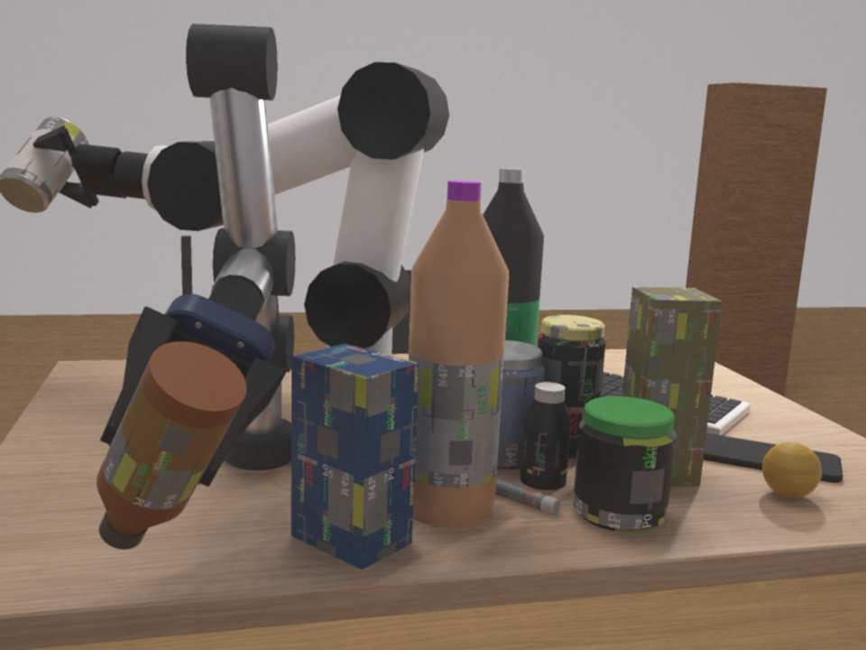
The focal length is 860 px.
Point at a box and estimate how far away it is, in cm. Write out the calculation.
Pixel: (353, 452)
Endpoints: (354, 347), (354, 566)
Span in the image = 566 - 347 = 219 px
True span: about 18.3 cm
Distance from the camera = focal length * true span / span in the image = 860 * 18.3 / 219 = 71.9 cm
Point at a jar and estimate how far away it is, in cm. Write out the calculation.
Pixel: (624, 464)
Endpoints: (616, 531), (631, 397)
Span in the image = sqrt((631 - 616)^2 + (531 - 397)^2) = 135 px
True span: about 12.7 cm
Distance from the camera = focal length * true span / span in the image = 860 * 12.7 / 135 = 80.9 cm
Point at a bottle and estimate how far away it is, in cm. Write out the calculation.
Pixel: (166, 439)
Endpoints: (120, 425), (204, 470)
Span in the image = sqrt((204 - 120)^2 + (470 - 425)^2) = 95 px
True span: about 5.6 cm
Distance from the camera = focal length * true span / span in the image = 860 * 5.6 / 95 = 50.7 cm
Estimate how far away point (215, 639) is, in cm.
197.5
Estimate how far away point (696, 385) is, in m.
0.875
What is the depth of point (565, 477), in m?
0.885
